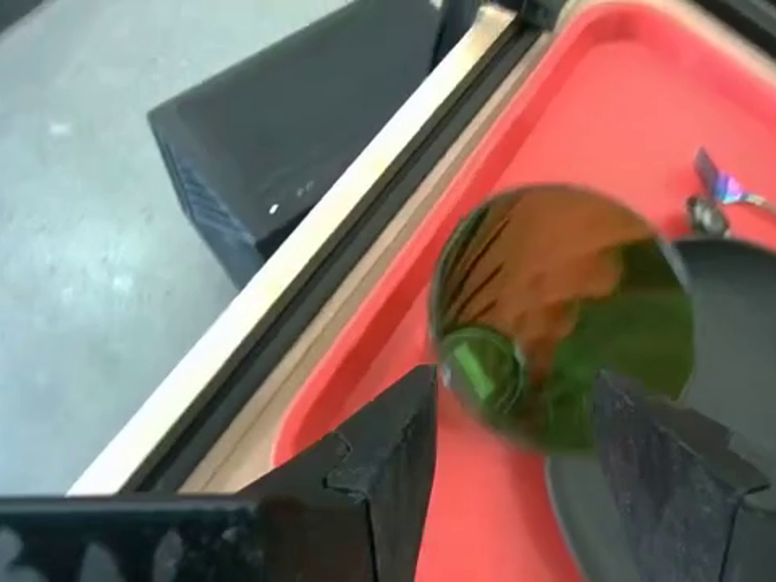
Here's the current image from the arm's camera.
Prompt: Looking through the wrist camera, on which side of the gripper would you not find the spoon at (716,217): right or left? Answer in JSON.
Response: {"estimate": "left"}

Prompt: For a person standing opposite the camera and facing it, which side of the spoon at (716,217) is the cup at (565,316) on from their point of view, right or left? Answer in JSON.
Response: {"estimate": "right"}

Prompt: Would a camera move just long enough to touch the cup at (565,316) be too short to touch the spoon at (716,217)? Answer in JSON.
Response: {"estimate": "yes"}

